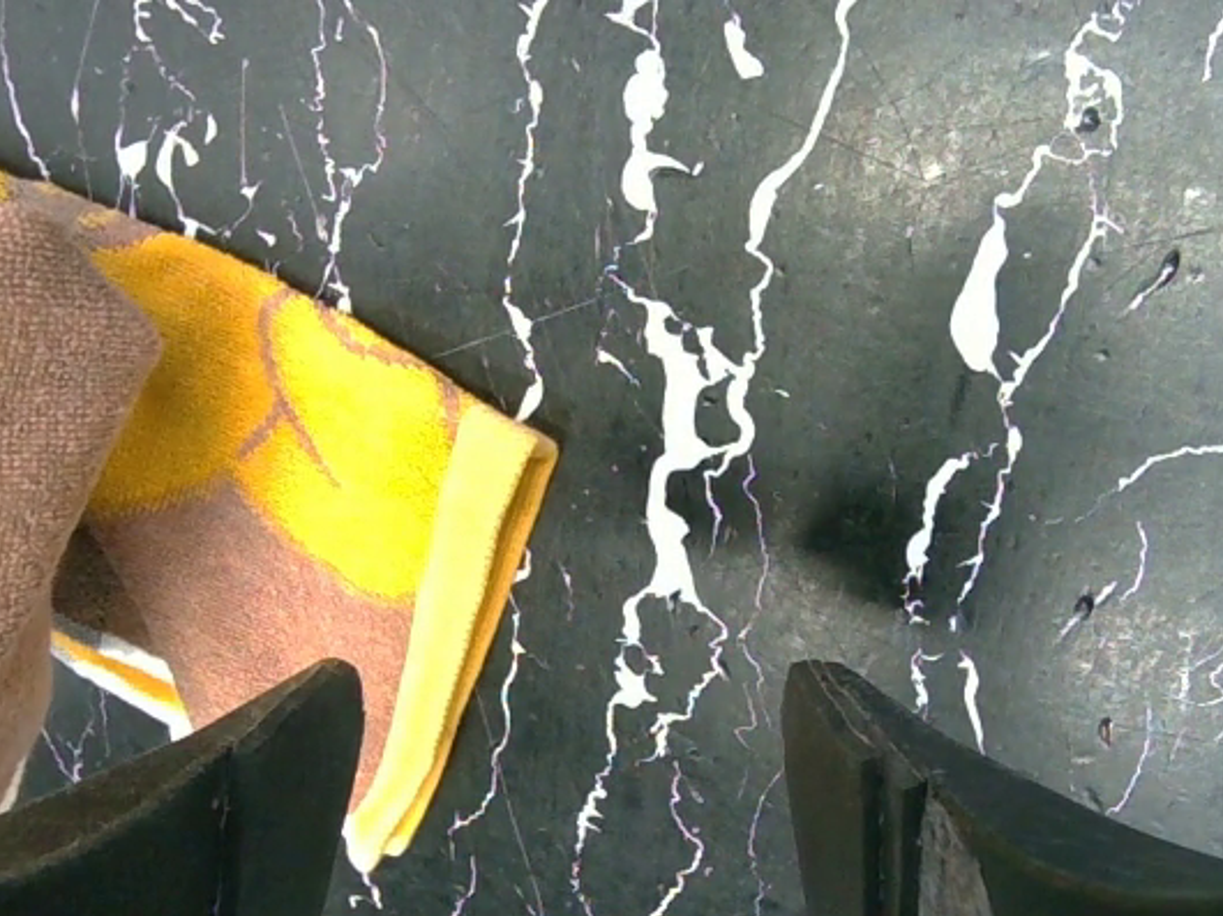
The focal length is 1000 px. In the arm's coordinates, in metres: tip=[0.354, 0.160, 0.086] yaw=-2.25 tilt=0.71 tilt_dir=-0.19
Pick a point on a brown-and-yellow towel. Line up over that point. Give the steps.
Brown-and-yellow towel: at (14, 409)
Spot straight below the gripper: (704, 563)
Gap right in the picture ≈ -0.090 m
Gap up in the picture ≈ 0.038 m
Picture right, in the arm's axes = (cos(yaw), sin(yaw)) = (cos(-2.25), sin(-2.25)) = (-0.628, -0.778)
Picture up, in the arm's axes = (-sin(yaw), cos(yaw)) = (0.778, -0.628)
Move = gap right × picture right + gap up × picture up = -0.090 × (-0.628, -0.778) + 0.038 × (0.778, -0.628) = (0.086, 0.046) m
Goal = tip + move = (0.354, 0.160) + (0.086, 0.046) = (0.440, 0.206) m
Length of the move = √(0.086² + 0.046²) = 0.098 m
Lined up before moving (within 0.02 m)? 0.098 ≥ 0.02, so no
